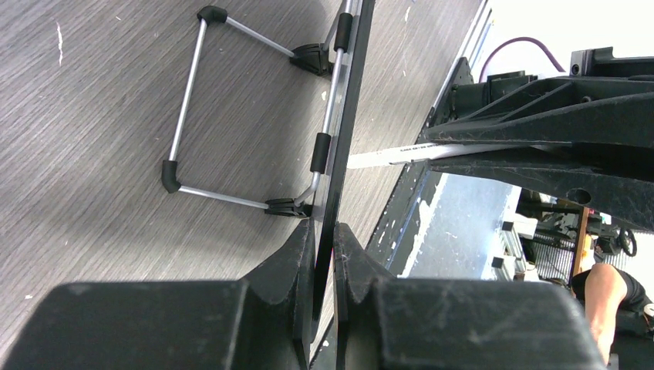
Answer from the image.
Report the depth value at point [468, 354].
29 mm

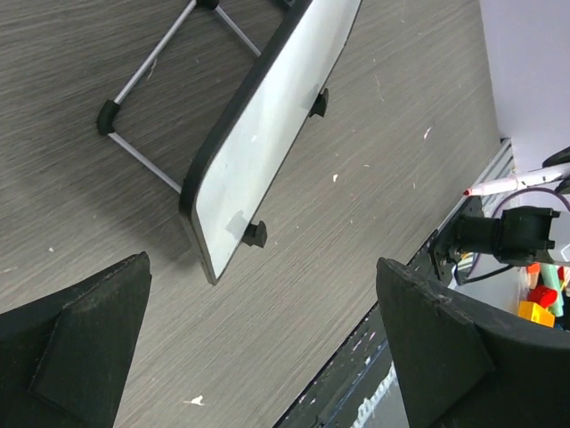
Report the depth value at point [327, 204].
455 mm

